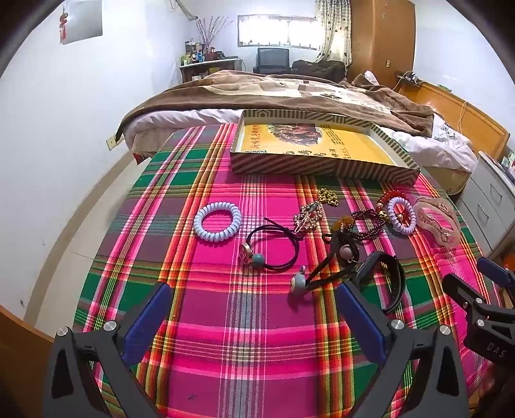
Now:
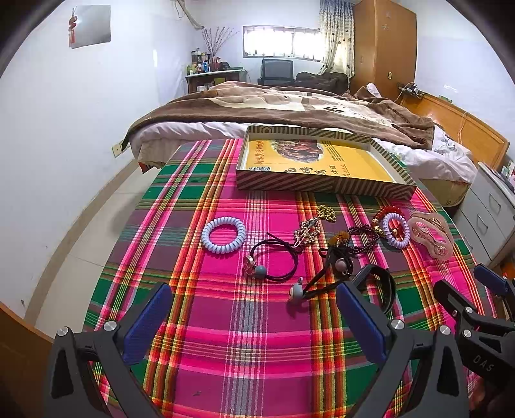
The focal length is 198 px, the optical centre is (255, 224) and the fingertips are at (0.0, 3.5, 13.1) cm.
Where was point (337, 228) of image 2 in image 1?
[340, 213]
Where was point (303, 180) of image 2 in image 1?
[302, 163]
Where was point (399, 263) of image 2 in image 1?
[406, 250]
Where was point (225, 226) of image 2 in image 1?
[220, 212]
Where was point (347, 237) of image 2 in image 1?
[351, 222]
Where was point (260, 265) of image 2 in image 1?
[257, 253]
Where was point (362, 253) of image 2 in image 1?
[368, 239]
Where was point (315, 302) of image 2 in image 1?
[319, 293]
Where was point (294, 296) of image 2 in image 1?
[296, 287]
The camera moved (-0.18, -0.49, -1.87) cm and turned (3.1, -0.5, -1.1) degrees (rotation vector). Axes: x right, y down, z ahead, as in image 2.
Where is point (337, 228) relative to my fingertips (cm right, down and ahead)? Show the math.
In image 1: (340, 213)
Lens distortion: small
Without the rotation = (340, 213) rotated by (-3.1, 0.5, 1.1) degrees = (342, 225)
Shift in x = 342 - 337 = 5 px, too small to triangulate
Estimated depth: about 24.4 cm
Right of the camera: about 10.7 cm
Down from the camera: about 0.5 cm
Offset = (right, down, depth) - fingertips = (10.7, 0.5, 24.4) - (0.0, 3.5, 13.1) = (10.7, -3.0, 11.3) cm
Between the fingers? no
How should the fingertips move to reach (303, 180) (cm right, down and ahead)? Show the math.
In image 1: (302, 163)
Lens distortion: small
Without the rotation = (302, 163) rotated by (-3.1, 0.5, 1.1) degrees = (304, 175)
Shift in y = 175 - 180 = -5 px, too small to triangulate
Estimated depth: about 28.1 cm
Right of the camera: about 7.0 cm
Down from the camera: about -6.6 cm
Offset = (right, down, depth) - fingertips = (7.0, -6.6, 28.1) - (0.0, 3.5, 13.1) = (7.0, -10.1, 15.0) cm
Between the fingers? no
